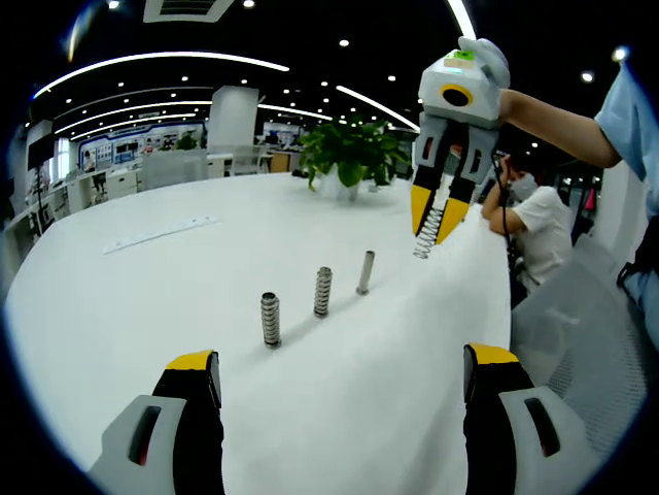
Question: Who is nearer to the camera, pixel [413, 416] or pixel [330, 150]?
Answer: pixel [413, 416]

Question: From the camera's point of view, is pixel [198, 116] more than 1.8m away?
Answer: yes

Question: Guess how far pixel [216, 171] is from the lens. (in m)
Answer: 2.17m

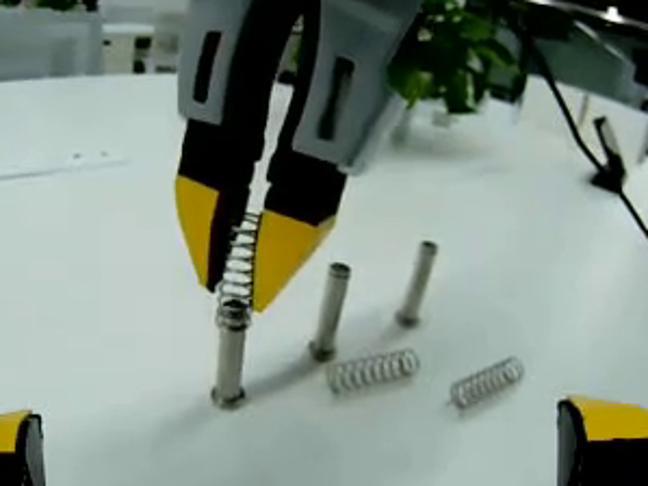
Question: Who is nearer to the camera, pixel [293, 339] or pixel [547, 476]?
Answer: pixel [547, 476]

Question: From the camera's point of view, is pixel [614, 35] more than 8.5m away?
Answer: no

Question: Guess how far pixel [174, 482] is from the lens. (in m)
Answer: 0.17m

